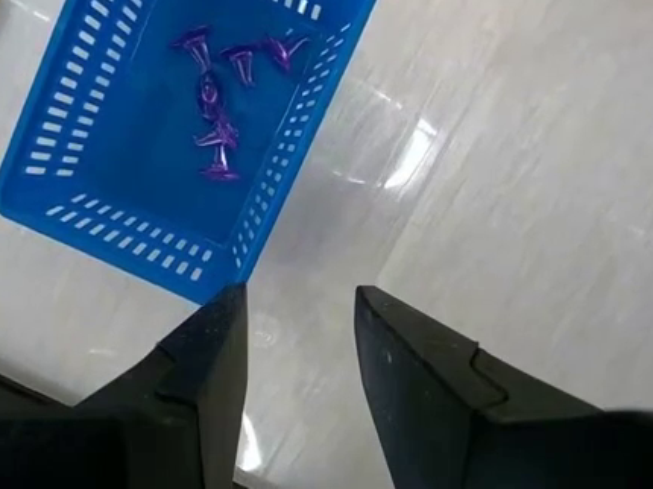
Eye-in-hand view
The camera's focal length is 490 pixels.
Q1. Fingertips to the blue basket at 104,186: how far? Tell me briefly.
A1. 6.9 inches away.

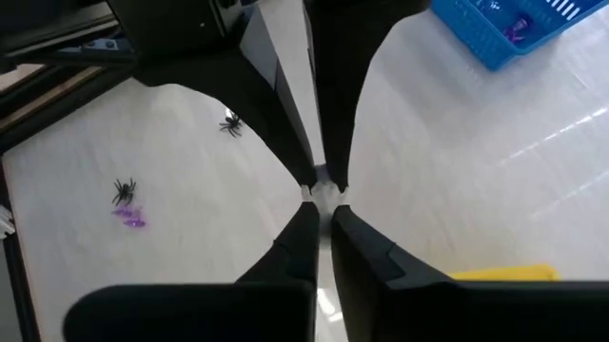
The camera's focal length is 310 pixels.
Q2. Fingertips to the blue basket at 479,19: how far? Tell me briefly.
A2. 10.9 inches away.

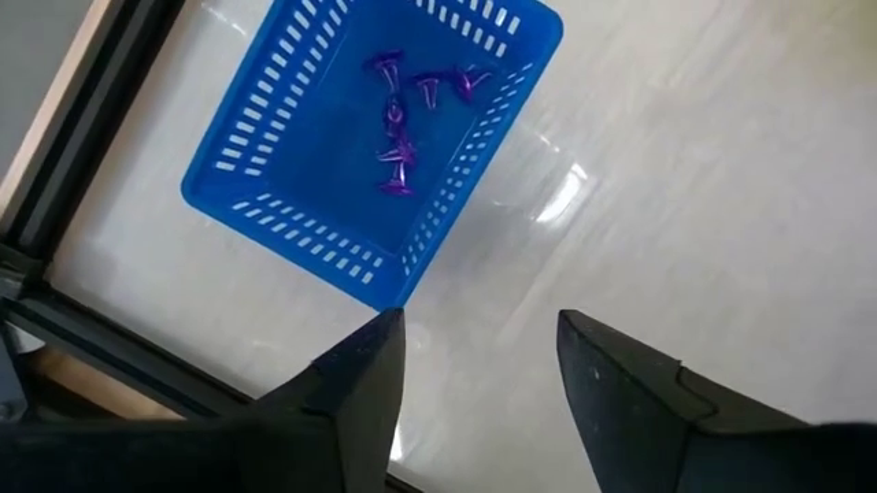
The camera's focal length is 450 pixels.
Q3. Fingertips to the blue basket at 284,175: how far? Tell me briefly.
A3. 6.9 inches away.

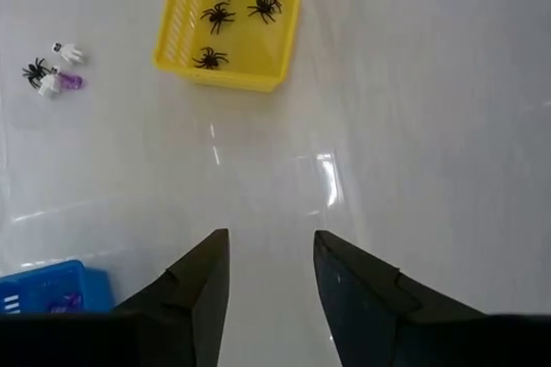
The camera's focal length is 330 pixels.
Q4. Fingertips to the blue basket at 66,286: how far? Tell me briefly.
A4. 11.1 inches away.

